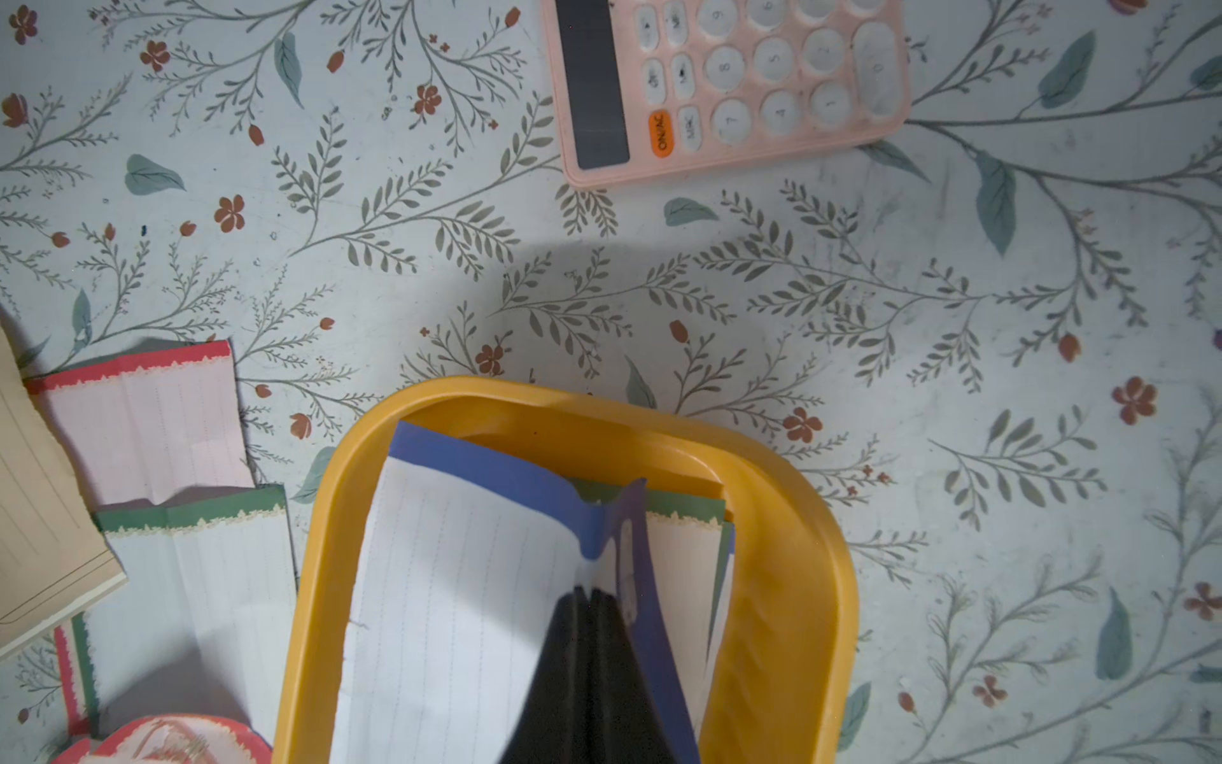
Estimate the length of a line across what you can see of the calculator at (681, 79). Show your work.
True size ≈ 14.2 cm
Opposite edges: (555, 95), (906, 51)
Size in pixels = √((906 − 555)² + (95 − 51)²) = 354 px
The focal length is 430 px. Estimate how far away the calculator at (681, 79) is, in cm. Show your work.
Distance = focal length × true size / size in pixels = 430 × 14.2 / 354 = 17.2 cm
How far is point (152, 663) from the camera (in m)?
0.21
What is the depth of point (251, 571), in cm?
20.5
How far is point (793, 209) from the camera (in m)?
0.18
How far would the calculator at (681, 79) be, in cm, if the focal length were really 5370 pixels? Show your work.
Distance = focal length × true size / size in pixels = 5370 × 14.2 / 354 = 215.4 cm
